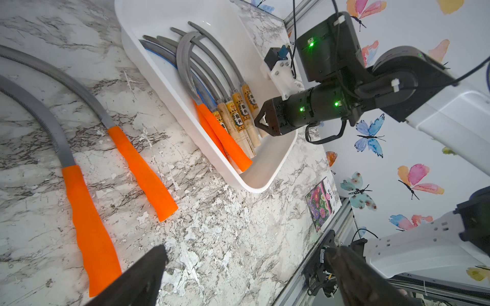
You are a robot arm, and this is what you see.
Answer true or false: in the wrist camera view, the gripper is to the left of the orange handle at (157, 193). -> False
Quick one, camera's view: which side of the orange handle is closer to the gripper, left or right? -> Right
